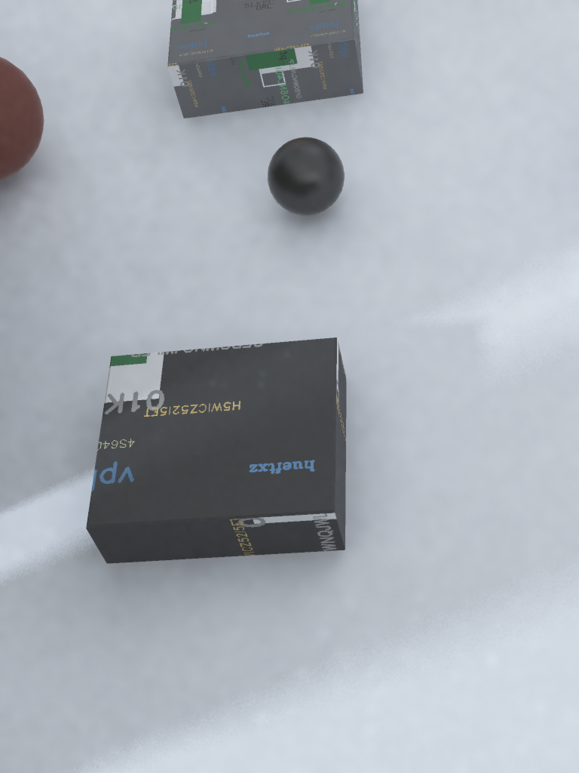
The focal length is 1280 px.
(1) Order the ball at column 305, row 176 and the box at column 222, row 453 by distance to the camera: which is closest?
Solution: the box
(2) The surface at column 91, row 535 — depth?
Solution: approx. 43.3 centimetres
(3) distance from the ball at column 305, row 176 to the box at column 222, row 453?
Solution: approx. 13.2 centimetres
(4) Tell me if the surface at column 264, row 392 is beyond 80 centimetres from the camera. True or false?
Solution: false
(5) If I'm looking through this camera, how far away is the surface at column 301, row 182?
Solution: approx. 51.0 centimetres
(6) Which has the larger distance to the camera, the surface at column 427, row 669 or the surface at column 226, row 159?
Solution: the surface at column 226, row 159
(7) what is distance of the surface at column 153, row 457 to the camera
Solution: approx. 44.0 centimetres
